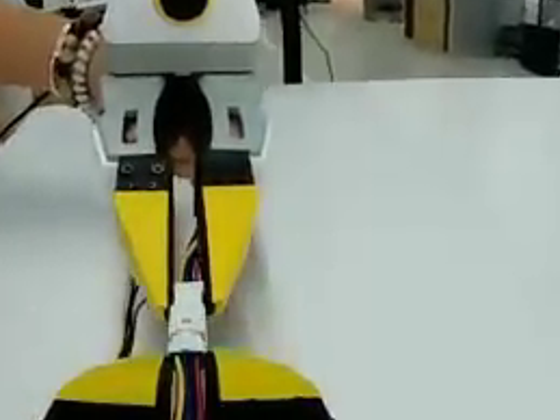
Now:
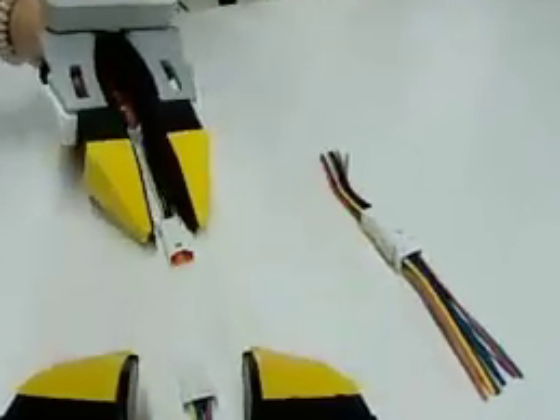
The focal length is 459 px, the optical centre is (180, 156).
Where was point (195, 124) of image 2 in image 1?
moved
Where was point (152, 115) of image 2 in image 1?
moved
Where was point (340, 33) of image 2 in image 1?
[386, 129]
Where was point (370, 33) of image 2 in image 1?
[417, 132]
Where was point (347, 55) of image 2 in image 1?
[382, 159]
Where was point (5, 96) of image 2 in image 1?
[40, 159]
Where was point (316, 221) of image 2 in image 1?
hidden
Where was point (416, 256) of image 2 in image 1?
out of view
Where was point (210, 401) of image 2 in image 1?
out of view
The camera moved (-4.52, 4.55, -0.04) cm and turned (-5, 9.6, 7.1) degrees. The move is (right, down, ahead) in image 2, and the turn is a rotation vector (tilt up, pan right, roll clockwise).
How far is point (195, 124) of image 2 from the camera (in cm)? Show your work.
In image 1: it moved, so can't triangulate
Estimated depth ≈ 22.8 cm
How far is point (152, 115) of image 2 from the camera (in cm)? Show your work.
In image 1: it moved, so can't triangulate
Estimated depth ≈ 23.2 cm
